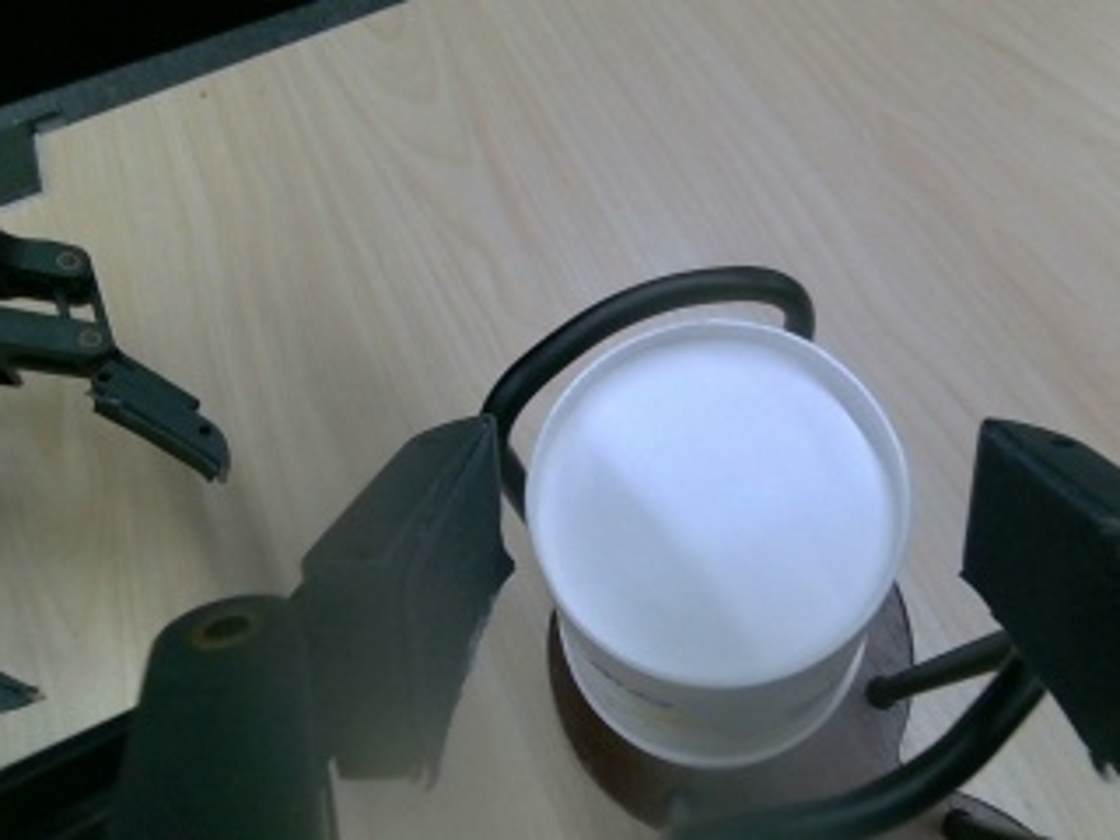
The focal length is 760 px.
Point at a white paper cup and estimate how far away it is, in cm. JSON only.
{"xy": [715, 498], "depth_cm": 11.4}
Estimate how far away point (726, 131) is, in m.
0.321
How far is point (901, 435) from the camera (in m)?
0.260
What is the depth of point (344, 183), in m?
0.320
